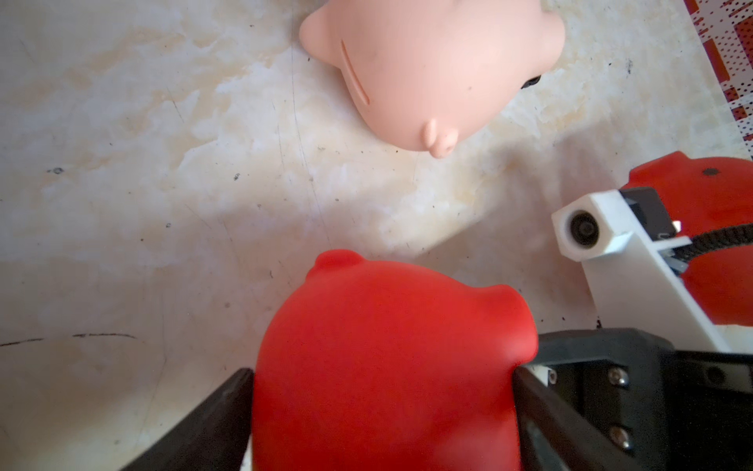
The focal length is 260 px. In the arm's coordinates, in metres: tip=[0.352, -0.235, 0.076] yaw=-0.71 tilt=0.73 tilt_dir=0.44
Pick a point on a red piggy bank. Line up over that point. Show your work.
Red piggy bank: at (393, 350)
Going straight down, the gripper lands at: (380, 382)
Gap right in the picture ≈ -0.003 m
Gap up in the picture ≈ 0.014 m
Picture right, in the arm's axes = (cos(yaw), sin(yaw)) = (cos(-0.71), sin(-0.71)) = (0.758, -0.652)
Picture up, in the arm's axes = (-sin(yaw), cos(yaw)) = (0.652, 0.758)
Move = gap right × picture right + gap up × picture up = -0.003 × (0.758, -0.652) + 0.014 × (0.652, 0.758) = (0.007, 0.013) m
Goal = tip + move = (0.352, -0.235) + (0.007, 0.013) = (0.359, -0.222) m
Length of the move = √(0.007² + 0.013²) = 0.015 m
Already lined up (within 0.02 m)? 0.015 < 0.02, so yes
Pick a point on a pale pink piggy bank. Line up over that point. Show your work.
Pale pink piggy bank: at (435, 62)
Going straight down, the gripper lands at: (380, 382)
Gap right in the picture ≈ 0.020 m
Gap up in the picture ≈ 0.118 m
Picture right, in the arm's axes = (cos(yaw), sin(yaw)) = (cos(-0.71), sin(-0.71)) = (0.758, -0.652)
Picture up, in the arm's axes = (-sin(yaw), cos(yaw)) = (0.652, 0.758)
Move = gap right × picture right + gap up × picture up = 0.020 × (0.758, -0.652) + 0.118 × (0.652, 0.758) = (0.092, 0.076) m
Goal = tip + move = (0.352, -0.235) + (0.092, 0.076) = (0.444, -0.159) m
Length of the move = √(0.092² + 0.076²) = 0.119 m
Already lined up (within 0.02 m)? 0.119 ≥ 0.02, so no
